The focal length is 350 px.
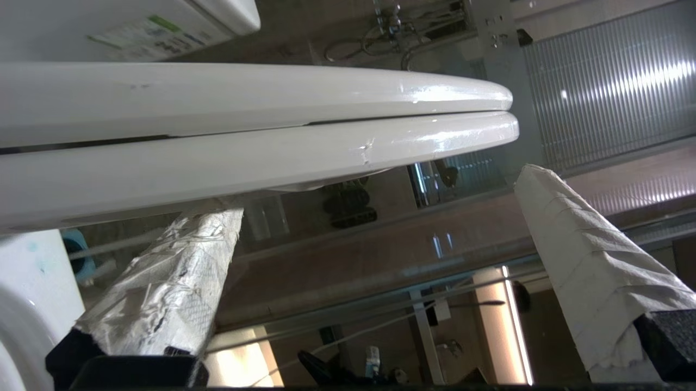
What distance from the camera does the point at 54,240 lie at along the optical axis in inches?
16.58

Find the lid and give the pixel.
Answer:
[244,92]

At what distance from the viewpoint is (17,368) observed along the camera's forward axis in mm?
352
